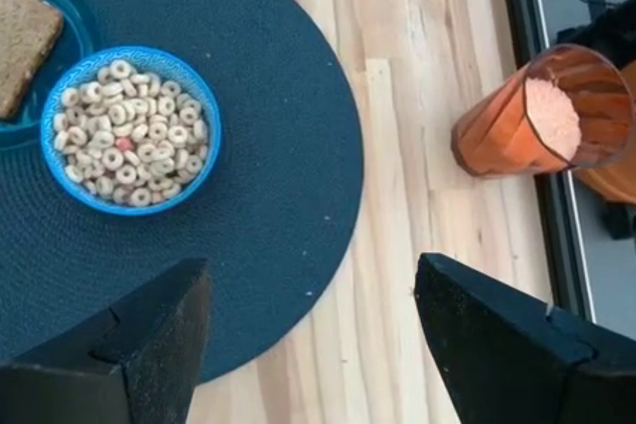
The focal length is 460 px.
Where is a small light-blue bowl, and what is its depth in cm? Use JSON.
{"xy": [148, 58], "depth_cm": 33.0}
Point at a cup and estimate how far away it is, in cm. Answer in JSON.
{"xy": [551, 122], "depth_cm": 35.5}
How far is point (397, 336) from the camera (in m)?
0.39
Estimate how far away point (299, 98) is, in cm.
40.2
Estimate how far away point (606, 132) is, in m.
0.34
